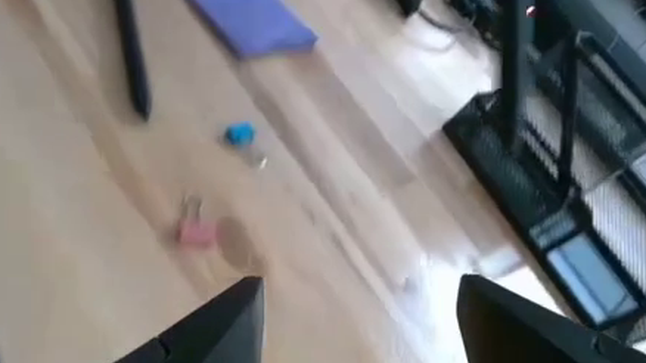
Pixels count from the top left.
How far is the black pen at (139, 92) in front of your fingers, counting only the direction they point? 140 millimeters
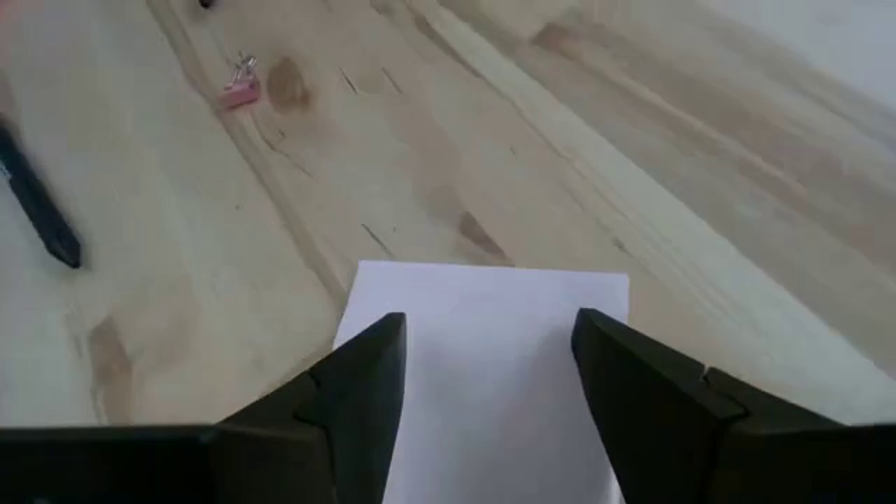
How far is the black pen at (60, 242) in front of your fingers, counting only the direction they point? 47 millimeters
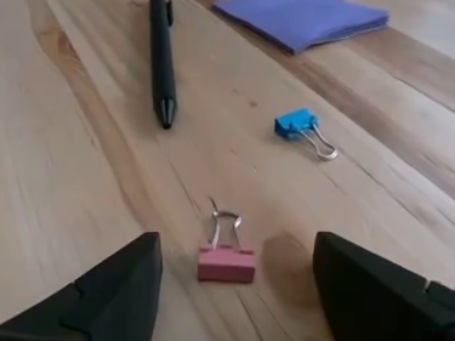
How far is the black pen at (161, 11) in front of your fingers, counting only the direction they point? 146 millimeters
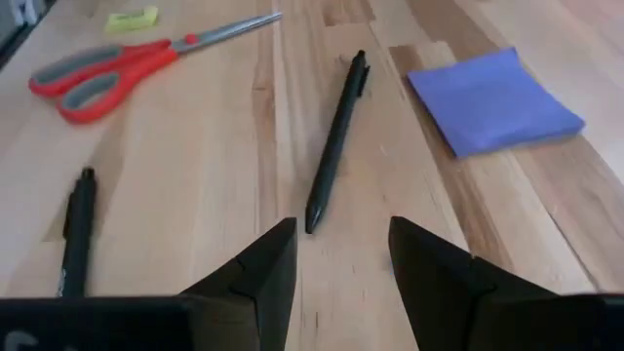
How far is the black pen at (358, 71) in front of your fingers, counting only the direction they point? 130 millimeters
